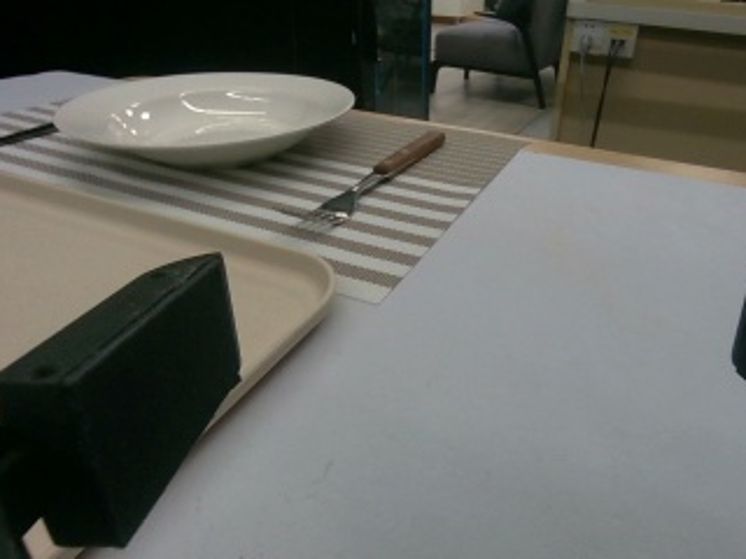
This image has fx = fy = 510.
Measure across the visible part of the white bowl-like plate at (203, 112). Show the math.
True size ≈ 19.2 cm
Edge pixels: (54, 119), (334, 119)
Apparent size = 334 - 54 = 280 px
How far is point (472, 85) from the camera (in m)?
3.865
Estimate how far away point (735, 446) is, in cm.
17.7
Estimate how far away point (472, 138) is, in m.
0.465
